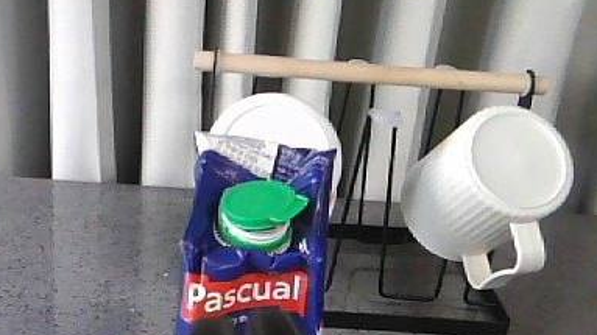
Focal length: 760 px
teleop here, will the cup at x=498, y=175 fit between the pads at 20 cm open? Yes.
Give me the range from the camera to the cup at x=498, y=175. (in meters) 0.468
